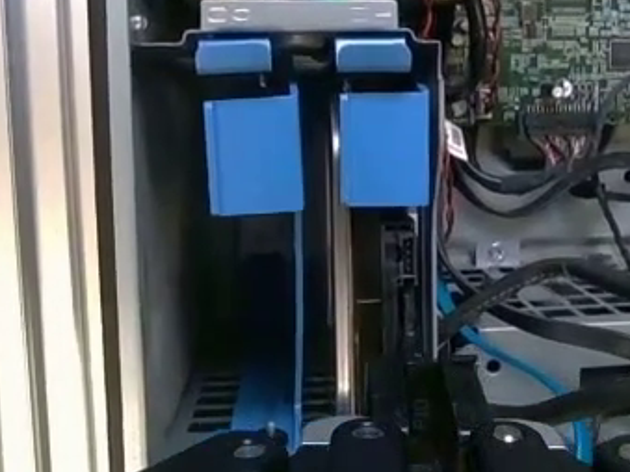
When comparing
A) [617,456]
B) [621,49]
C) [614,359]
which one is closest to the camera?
[617,456]

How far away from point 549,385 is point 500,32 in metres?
0.144

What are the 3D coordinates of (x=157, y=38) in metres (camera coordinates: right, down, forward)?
(-0.037, -0.046, 0.170)

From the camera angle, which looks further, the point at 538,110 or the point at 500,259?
the point at 500,259

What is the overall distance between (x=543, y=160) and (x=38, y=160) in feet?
0.700

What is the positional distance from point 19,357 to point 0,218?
0.060m

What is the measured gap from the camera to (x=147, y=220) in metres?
0.172

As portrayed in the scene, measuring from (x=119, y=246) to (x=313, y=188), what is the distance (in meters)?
0.049

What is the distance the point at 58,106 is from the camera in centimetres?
31.2

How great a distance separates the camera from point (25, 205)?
12.49 inches

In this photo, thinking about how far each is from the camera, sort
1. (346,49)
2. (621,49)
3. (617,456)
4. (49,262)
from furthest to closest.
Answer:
(49,262) > (621,49) > (346,49) > (617,456)

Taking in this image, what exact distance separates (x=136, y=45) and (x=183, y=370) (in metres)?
0.121

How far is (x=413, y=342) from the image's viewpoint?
0.180 metres

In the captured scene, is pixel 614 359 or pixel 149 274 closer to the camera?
pixel 149 274

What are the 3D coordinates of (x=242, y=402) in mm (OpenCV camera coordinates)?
(-22, 51, 235)

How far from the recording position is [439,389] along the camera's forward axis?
144 mm

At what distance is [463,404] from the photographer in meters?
0.130

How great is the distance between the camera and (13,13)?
1.000 feet

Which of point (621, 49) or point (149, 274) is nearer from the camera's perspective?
point (149, 274)

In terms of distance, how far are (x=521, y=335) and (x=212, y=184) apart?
0.393ft

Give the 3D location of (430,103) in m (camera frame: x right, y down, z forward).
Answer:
(0.027, -0.031, 0.167)

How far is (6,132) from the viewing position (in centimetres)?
31.2

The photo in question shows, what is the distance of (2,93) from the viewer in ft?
1.016
